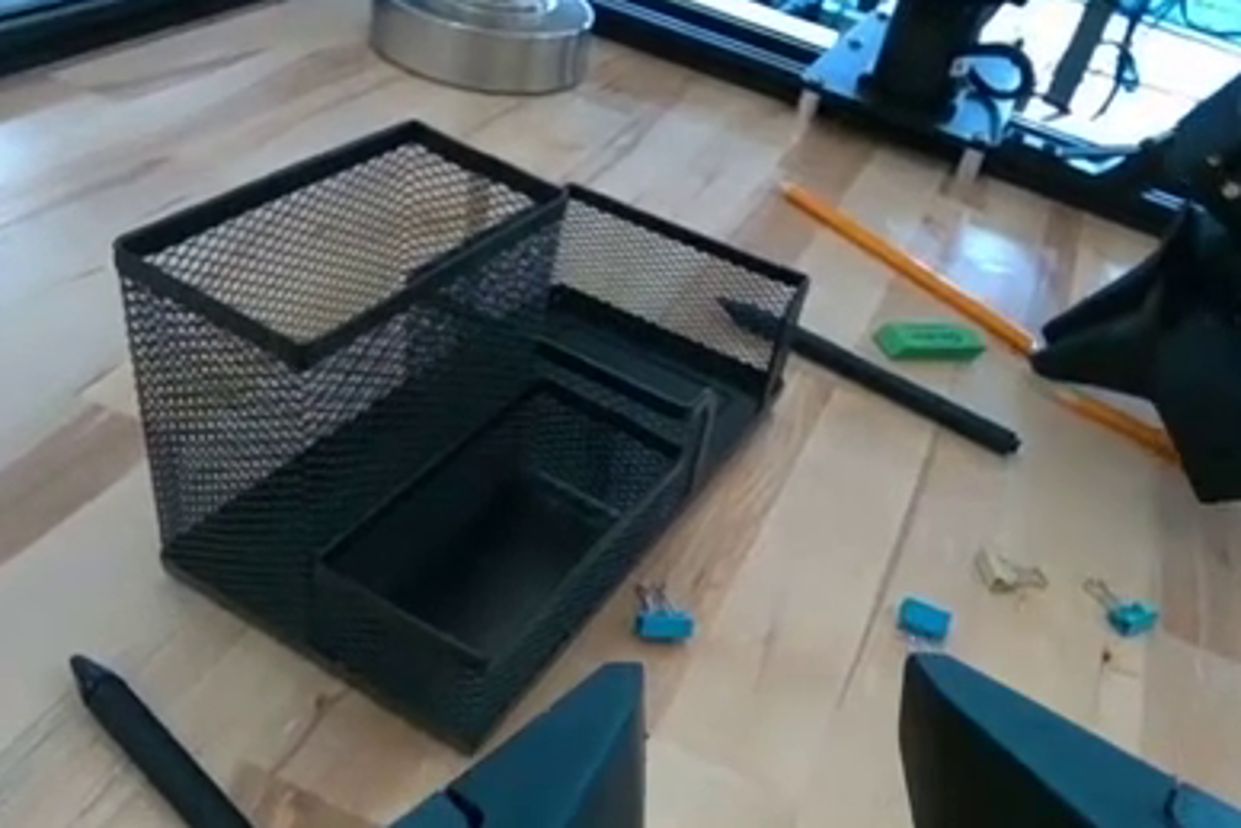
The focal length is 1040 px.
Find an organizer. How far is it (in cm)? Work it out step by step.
Pixel: (455, 375)
Endpoints: (160, 224), (661, 533)
Span in pixels = √((661 - 160)² + (533 - 224)²) = 589 px
Actual span ≈ 15.5 cm
Depth = focal length · actual span / span in pixels = 1040 · 15.5 / 589 = 27.4 cm
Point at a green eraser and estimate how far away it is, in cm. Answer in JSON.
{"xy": [909, 340], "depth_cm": 45.5}
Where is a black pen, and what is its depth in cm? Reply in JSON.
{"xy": [199, 797], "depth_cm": 23.0}
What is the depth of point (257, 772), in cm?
24.6
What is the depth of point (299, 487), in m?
0.241
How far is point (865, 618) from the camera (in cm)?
32.9
